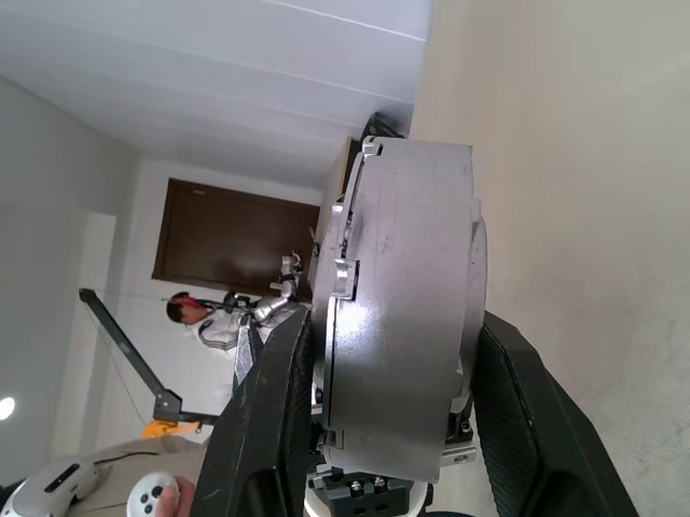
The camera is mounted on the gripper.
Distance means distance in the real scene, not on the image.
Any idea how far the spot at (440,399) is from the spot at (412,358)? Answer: 1.0 cm
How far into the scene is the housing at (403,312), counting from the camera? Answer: 8.2 cm
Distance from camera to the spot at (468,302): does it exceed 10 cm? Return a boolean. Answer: false
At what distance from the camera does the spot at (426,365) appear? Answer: 8.3 cm
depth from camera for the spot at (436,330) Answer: 8.1 cm
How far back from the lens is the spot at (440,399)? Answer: 8.3 cm
